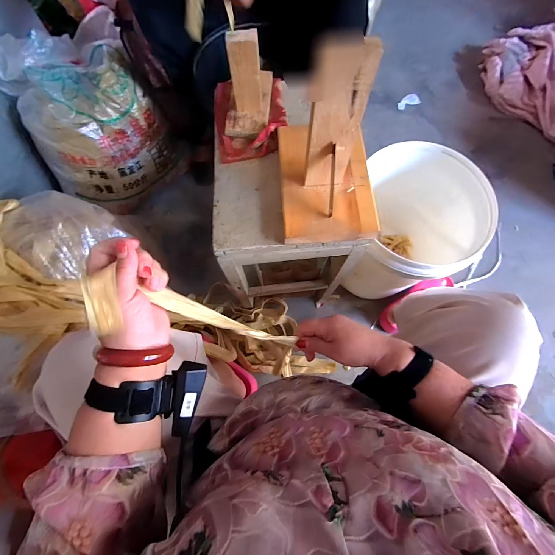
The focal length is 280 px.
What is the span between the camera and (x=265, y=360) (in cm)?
79.8

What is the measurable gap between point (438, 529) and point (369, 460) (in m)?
0.058

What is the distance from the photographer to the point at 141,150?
810mm

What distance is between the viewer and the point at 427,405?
1.061ft

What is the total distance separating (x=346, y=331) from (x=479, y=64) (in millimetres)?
1416

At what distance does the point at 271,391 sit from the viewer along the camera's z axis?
40.4 centimetres

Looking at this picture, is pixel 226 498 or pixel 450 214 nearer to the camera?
pixel 226 498

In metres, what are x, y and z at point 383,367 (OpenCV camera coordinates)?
(0.131, 0.111, 0.349)

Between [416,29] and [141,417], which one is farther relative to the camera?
[416,29]

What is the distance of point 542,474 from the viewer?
265 mm

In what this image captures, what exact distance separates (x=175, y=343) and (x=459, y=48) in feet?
5.314

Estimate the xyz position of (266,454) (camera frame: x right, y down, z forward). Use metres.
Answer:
(-0.010, 0.168, 0.269)

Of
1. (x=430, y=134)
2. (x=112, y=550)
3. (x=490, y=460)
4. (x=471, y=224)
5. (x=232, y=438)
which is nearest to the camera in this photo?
(x=112, y=550)

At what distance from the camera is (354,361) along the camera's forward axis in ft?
1.178

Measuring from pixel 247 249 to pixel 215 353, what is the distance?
387 mm

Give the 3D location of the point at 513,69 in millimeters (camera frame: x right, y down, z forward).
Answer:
(877, -776, 1050)

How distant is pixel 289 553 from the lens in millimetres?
176

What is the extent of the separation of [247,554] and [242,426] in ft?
0.590

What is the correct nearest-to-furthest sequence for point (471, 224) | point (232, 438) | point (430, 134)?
point (232, 438) → point (471, 224) → point (430, 134)

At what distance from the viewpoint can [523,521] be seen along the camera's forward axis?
19.2cm

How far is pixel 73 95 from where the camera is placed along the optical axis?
698mm

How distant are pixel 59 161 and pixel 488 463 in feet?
3.508

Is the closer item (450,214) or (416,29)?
(450,214)
